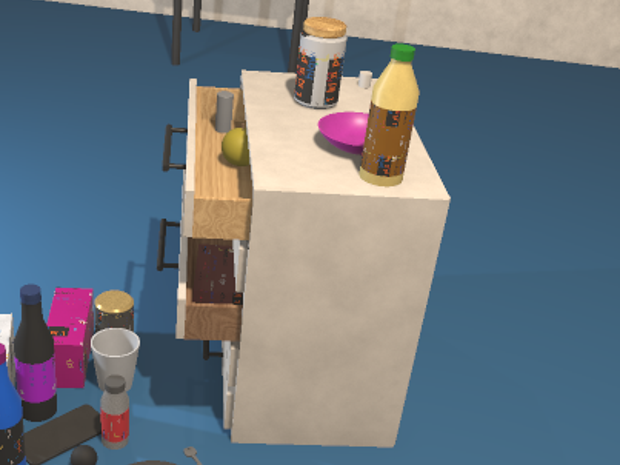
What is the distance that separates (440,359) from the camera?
5.352 ft

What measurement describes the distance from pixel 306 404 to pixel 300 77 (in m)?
0.513

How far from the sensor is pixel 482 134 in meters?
2.627

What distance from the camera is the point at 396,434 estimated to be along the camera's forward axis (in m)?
1.402

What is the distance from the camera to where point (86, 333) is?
4.781ft

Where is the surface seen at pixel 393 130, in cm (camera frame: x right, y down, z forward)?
(10.8, -13.3, 116.8)

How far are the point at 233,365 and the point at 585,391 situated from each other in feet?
2.218

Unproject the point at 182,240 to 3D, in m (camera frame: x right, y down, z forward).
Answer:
(-0.203, 0.013, 1.389)

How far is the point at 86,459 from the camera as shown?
4.118ft

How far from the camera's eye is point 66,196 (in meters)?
2.016

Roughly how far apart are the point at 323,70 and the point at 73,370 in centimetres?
63.0

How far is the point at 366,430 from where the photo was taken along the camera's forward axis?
138.4 cm

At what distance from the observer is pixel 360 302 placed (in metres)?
1.261

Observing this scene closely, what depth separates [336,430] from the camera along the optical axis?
1377 millimetres

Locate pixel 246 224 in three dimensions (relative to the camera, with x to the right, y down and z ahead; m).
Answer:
(-0.086, -0.012, 1.201)
